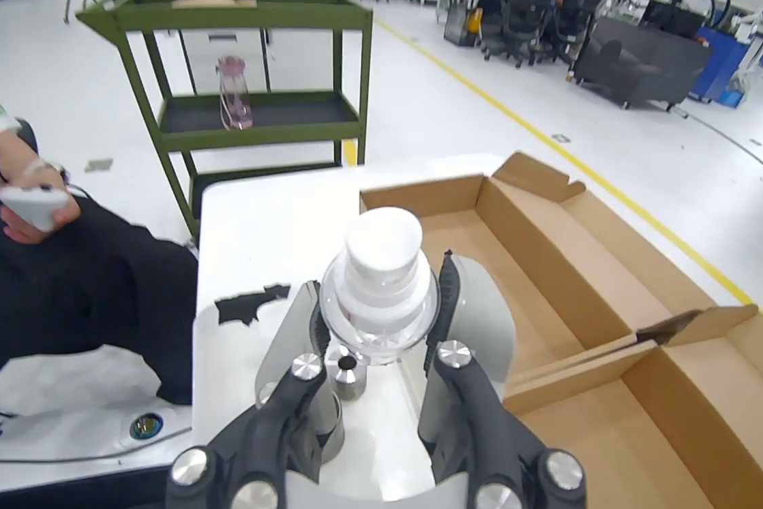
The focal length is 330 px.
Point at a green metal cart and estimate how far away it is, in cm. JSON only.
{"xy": [297, 119], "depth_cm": 113.9}
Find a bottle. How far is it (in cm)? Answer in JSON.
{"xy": [236, 117], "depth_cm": 109.7}
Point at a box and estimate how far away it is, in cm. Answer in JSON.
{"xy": [700, 427], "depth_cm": 28.7}
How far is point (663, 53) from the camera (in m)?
2.384
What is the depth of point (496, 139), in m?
2.079
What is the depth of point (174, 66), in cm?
243.6
